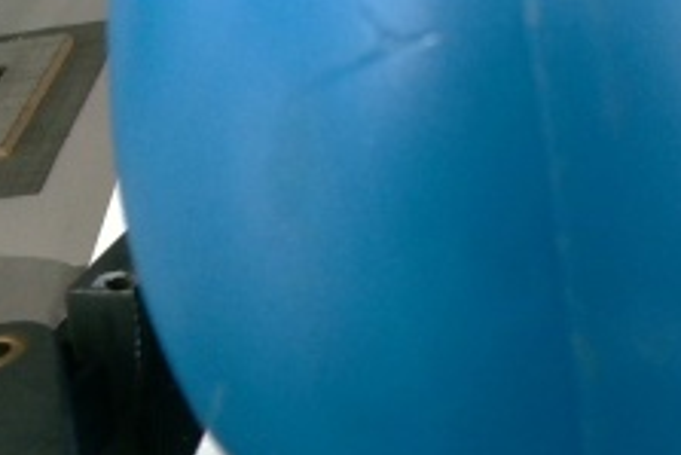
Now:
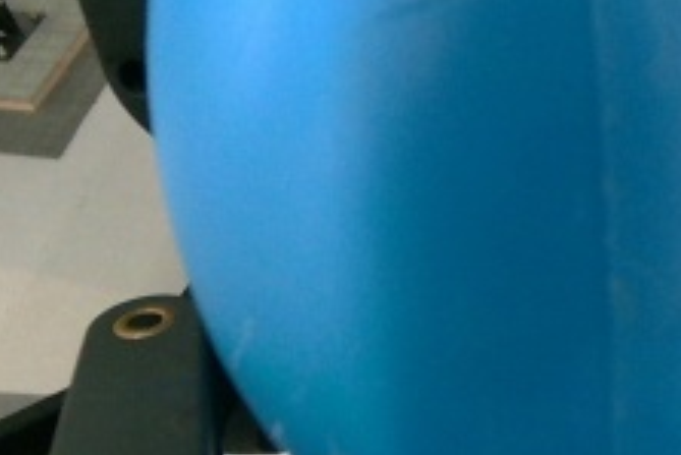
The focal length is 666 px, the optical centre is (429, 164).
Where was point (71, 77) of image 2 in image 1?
[40, 118]
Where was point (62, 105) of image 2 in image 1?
[35, 144]
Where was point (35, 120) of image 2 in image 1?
[9, 163]
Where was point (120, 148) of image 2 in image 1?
[99, 170]
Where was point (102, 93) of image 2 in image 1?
[74, 126]
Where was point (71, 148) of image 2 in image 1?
[50, 180]
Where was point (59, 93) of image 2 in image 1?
[30, 134]
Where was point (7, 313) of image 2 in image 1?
hidden
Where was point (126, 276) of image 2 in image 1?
hidden
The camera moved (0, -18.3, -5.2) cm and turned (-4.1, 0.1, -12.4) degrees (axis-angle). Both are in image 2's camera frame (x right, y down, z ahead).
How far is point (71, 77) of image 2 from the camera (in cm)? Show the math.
Same point in image 1: (40, 118)
Lens distortion: small
Corrected for the turn = (40, 118) rotated by (4.1, -0.1, 12.4) degrees = (58, -14)
Shift in y = -14 - 77 = -91 px
Pixels from centre = -14 - 164 = -178 px
Depth = (focal length × move down - pixels from centre × move ahead) / shift = (666 × (-18.3) - (-178) × (-5.2)) / (-91) = (-12187.8 - 925.6) / (-91) = -13113.4 / (-91) = 144.1 cm
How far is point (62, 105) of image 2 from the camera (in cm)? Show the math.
Same point in image 1: (35, 144)
Lens distortion: small
Corrected for the turn = (35, 144) rotated by (4.1, -0.1, 12.4) degrees = (49, 11)
Shift in y = 11 - 105 = -94 px
Pixels from centre = 11 - 164 = -153 px
Depth = (focal length × move down - pixels from centre × move ahead) / shift = (666 × (-18.3) - (-153) × (-5.2)) / (-94) = (-12187.8 - 795.6) / (-94) = -12983.4 / (-94) = 138.1 cm
